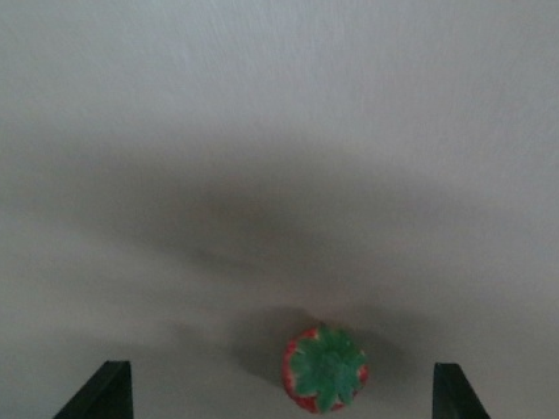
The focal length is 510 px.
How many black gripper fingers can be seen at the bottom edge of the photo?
Two black gripper fingers can be seen.
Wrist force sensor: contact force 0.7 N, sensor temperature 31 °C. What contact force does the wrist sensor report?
The wrist sensor reports a contact force of 0.7 N.
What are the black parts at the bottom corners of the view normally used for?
They are gripper fingers, used for grasping and holding objects.
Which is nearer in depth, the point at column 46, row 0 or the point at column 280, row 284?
The point at column 46, row 0
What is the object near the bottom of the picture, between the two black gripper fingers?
a strawberry
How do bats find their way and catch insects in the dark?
Many bats use echolocation, making high-pitched calls and listening for the echoes.
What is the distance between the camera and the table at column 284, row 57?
Approx. 18.0 cm
